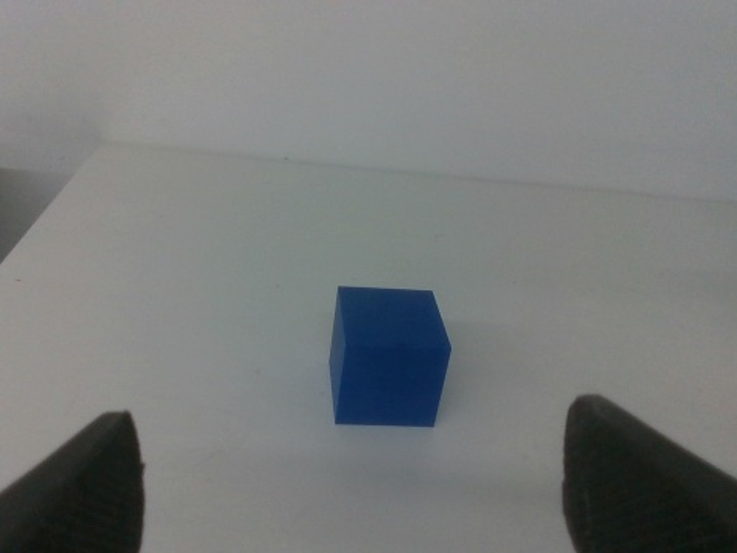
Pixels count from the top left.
From the tips of the fingers, how far is it to the blue cube at pixel (x=386, y=357)?
[A] 0.046 metres
[B] 0.200 metres
[C] 0.095 metres
[D] 0.022 metres
=> [B] 0.200 metres
